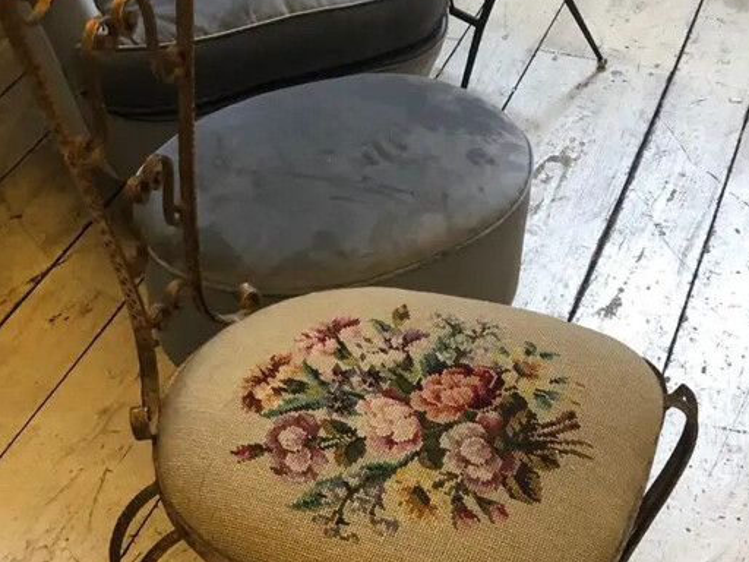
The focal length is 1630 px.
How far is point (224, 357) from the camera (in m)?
1.584
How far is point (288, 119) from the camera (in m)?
1.918
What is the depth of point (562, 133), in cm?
256.9
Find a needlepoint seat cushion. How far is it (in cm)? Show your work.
Location: (416, 473)
Endpoints: (161, 433), (635, 504)
Size in the image = √((635 - 161)² + (504 - 433)²) = 479 px
True size ≈ 43.5 cm
Depth = focal length × true size / size in the image = 1630 × 43.5 / 479 = 148.0 cm
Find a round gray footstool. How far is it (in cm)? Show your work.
Location: (348, 196)
Endpoints: (138, 229), (530, 167)
Size in the image = √((530 - 138)² + (229 - 167)²) = 397 px
True size ≈ 45.2 cm
Depth = focal length × true size / size in the image = 1630 × 45.2 / 397 = 185.6 cm
